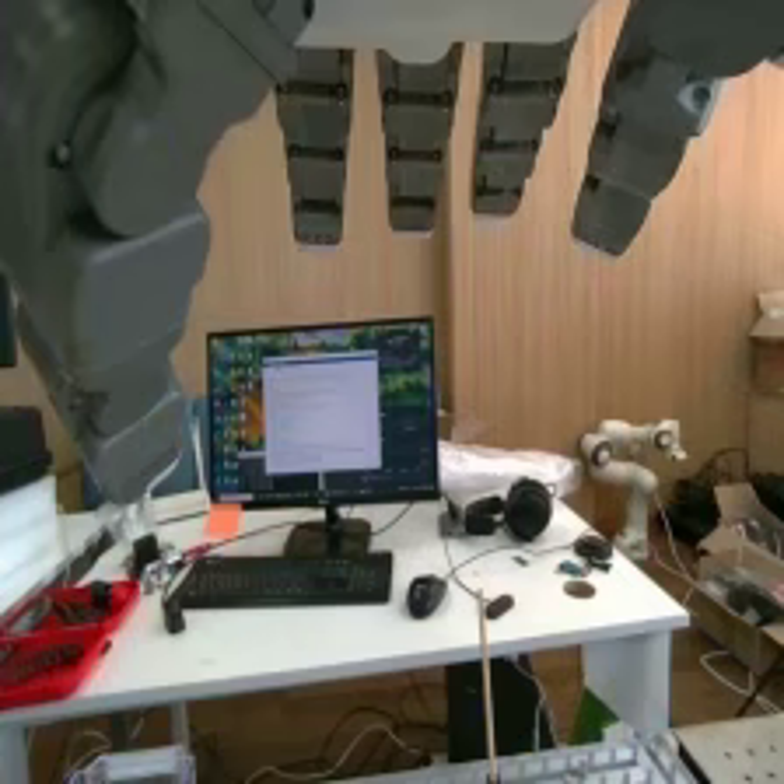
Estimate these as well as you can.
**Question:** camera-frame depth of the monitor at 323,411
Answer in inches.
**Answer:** 44.4 inches

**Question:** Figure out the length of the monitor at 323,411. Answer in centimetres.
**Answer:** 53.0 centimetres

